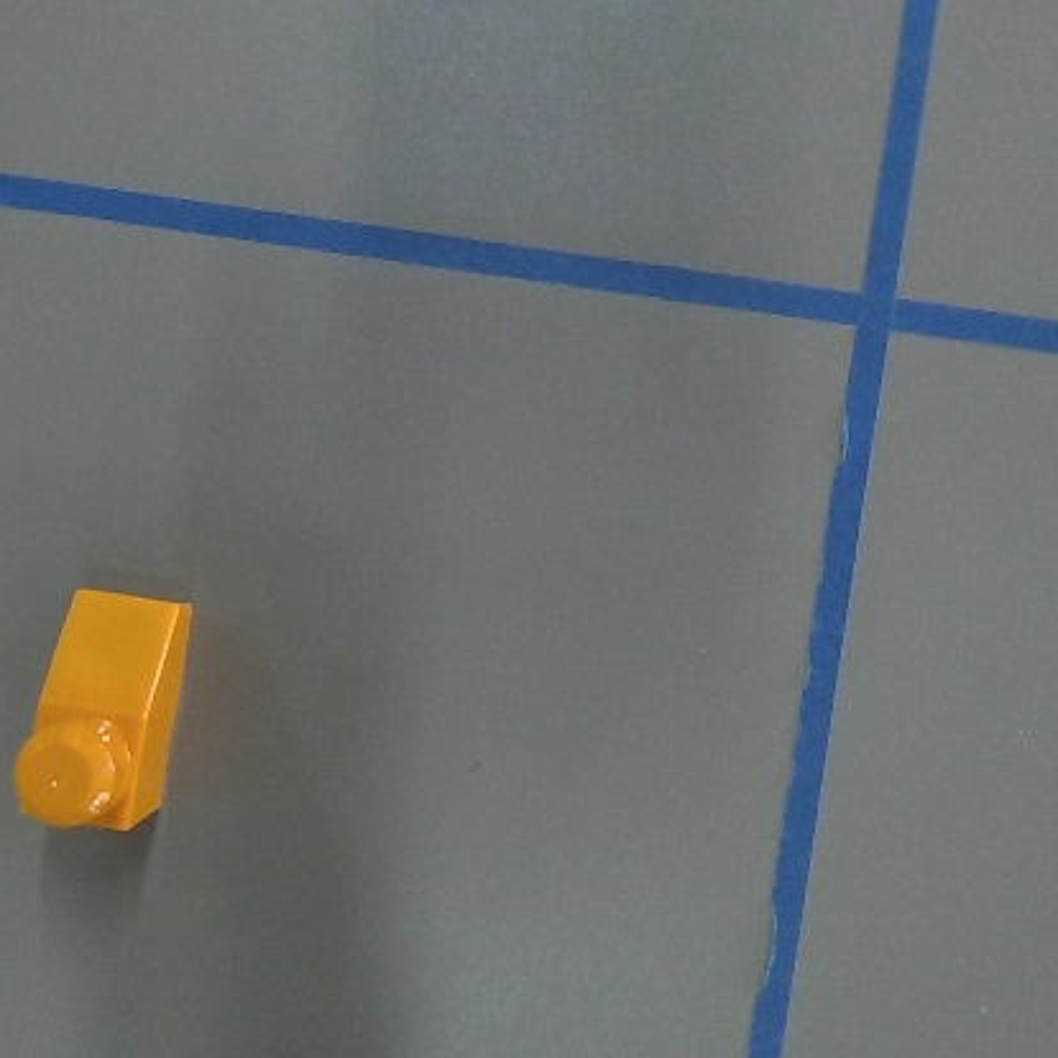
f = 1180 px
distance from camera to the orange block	12.1 in
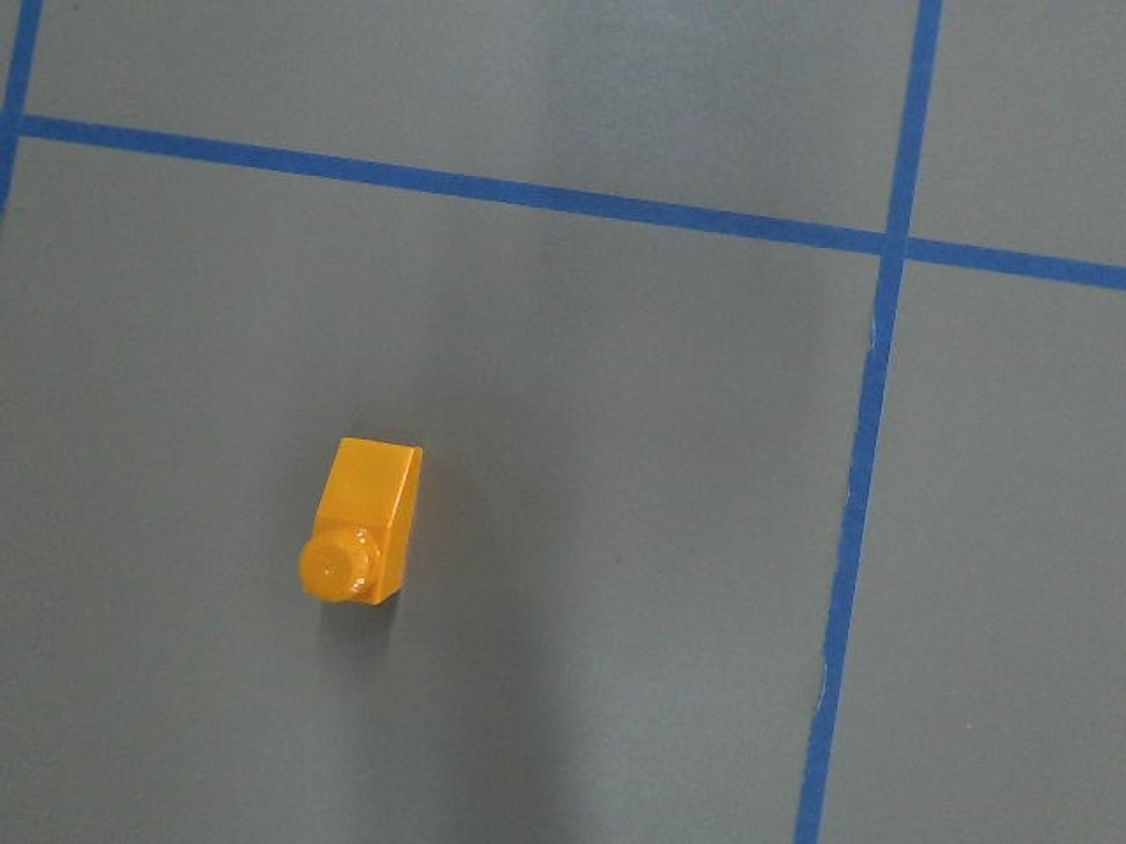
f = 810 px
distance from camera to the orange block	12.1 in
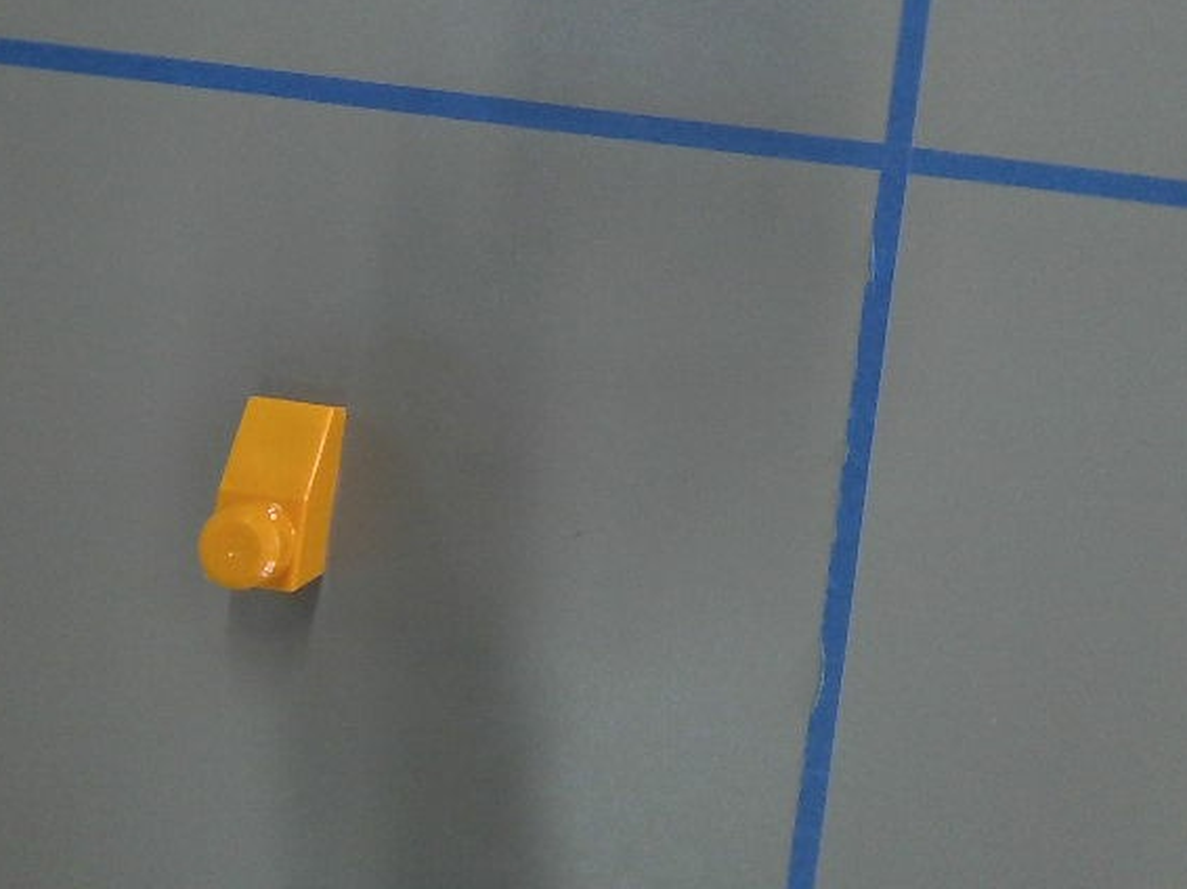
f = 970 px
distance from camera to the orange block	12.3 in
